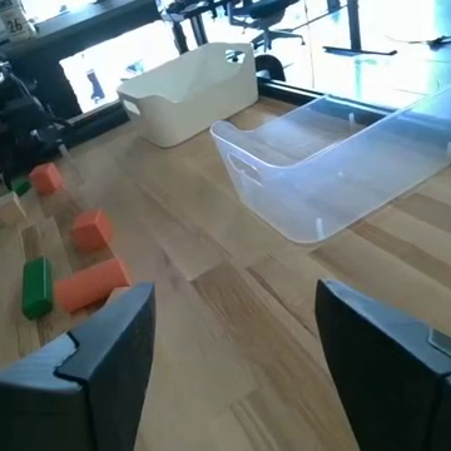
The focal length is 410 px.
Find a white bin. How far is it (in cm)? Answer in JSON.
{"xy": [159, 104], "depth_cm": 55.9}
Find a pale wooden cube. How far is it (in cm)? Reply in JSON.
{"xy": [9, 208], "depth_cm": 54.5}
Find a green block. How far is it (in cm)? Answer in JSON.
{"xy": [36, 277], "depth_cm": 39.1}
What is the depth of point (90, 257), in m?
0.427
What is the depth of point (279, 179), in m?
0.304
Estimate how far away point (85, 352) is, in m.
0.067
